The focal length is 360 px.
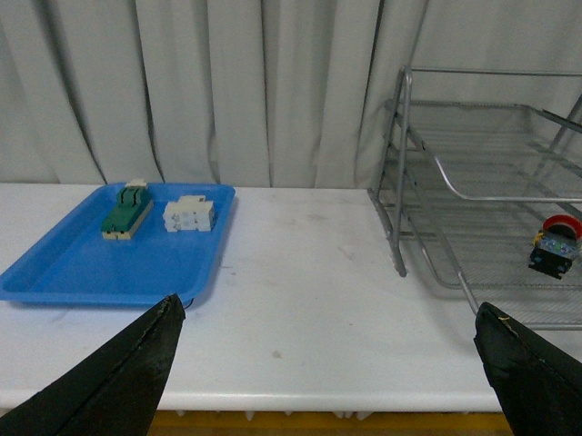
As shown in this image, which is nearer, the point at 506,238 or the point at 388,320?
the point at 388,320

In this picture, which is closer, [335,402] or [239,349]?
[335,402]

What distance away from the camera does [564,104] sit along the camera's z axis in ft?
2.126

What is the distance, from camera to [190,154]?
0.710 meters

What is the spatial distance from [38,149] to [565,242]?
883 mm

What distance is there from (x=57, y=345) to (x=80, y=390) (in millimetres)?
426

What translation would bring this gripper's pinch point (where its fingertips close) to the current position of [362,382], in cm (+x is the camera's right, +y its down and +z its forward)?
(6.5, 14.3, 27.1)

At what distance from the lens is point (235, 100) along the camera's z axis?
642 millimetres

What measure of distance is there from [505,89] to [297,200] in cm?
42.2

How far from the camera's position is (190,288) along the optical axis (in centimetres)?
49.0

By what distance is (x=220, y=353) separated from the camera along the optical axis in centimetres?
40.1

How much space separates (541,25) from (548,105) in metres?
0.139

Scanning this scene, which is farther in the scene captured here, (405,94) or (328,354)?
(405,94)

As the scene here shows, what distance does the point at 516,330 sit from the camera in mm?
84

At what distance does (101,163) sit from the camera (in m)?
0.721

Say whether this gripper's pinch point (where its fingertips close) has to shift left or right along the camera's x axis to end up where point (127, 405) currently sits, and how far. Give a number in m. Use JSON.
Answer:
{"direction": "left", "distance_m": 0.043}

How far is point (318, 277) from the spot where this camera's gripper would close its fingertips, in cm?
42.3

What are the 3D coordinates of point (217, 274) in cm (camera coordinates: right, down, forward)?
(-10.4, 7.4, 51.9)

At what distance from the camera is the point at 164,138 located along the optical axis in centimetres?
68.7

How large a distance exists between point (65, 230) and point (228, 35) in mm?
406

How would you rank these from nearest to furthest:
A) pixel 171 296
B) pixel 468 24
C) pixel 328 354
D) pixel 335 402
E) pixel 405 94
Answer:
pixel 171 296, pixel 335 402, pixel 328 354, pixel 405 94, pixel 468 24

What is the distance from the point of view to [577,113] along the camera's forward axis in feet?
1.922

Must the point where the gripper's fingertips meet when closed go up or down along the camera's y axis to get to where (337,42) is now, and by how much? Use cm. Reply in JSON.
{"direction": "up", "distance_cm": 31.8}

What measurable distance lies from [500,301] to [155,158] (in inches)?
25.45

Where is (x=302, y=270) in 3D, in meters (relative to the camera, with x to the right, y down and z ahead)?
(0.017, 0.069, 0.534)

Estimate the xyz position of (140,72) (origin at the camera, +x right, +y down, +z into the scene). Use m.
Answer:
(-0.262, -0.263, 0.627)

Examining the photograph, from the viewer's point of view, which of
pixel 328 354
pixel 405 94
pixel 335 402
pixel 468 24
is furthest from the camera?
pixel 468 24
